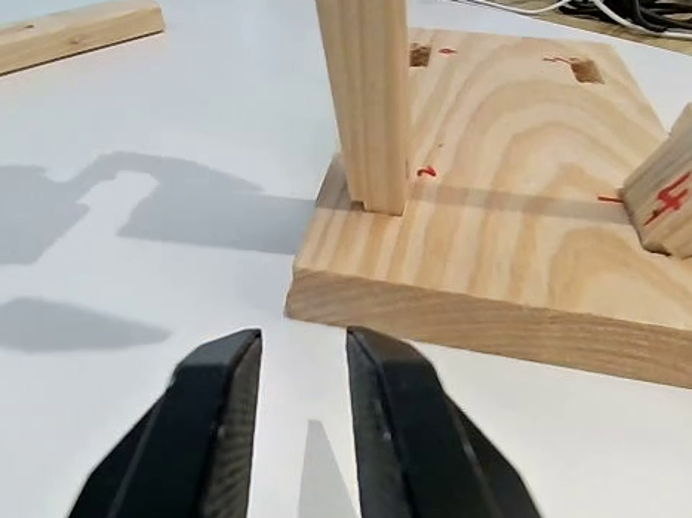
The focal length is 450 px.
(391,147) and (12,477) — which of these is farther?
(391,147)

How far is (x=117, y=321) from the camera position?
5.90 inches

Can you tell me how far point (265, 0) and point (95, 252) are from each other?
364 millimetres

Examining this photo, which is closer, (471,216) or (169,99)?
(471,216)

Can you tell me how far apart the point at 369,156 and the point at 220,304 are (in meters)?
0.073

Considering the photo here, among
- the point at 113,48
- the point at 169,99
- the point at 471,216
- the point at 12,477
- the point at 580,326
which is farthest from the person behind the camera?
the point at 113,48

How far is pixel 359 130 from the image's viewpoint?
0.147 meters

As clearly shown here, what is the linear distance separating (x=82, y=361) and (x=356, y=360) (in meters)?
0.099

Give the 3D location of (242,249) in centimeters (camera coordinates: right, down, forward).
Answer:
(-4.3, -0.4, 18.3)

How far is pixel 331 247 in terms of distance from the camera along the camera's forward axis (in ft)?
0.500

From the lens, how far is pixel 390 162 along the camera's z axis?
152mm

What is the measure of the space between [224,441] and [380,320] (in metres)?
0.093

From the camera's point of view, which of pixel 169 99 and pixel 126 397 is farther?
pixel 169 99

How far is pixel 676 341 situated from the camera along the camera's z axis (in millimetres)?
136

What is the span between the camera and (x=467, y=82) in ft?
0.829

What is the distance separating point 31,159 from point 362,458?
0.767ft

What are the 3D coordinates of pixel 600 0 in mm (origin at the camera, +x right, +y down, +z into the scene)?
(239, -242, 481)

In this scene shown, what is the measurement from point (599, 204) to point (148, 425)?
0.556 ft

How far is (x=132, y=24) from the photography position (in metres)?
0.350

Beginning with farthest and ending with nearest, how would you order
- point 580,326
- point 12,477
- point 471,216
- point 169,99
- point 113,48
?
point 113,48 > point 169,99 > point 471,216 > point 580,326 > point 12,477

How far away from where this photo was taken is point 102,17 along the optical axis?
336 millimetres

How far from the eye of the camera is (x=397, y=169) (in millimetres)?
154

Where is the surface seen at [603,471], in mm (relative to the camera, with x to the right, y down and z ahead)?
(70, 58, 123)
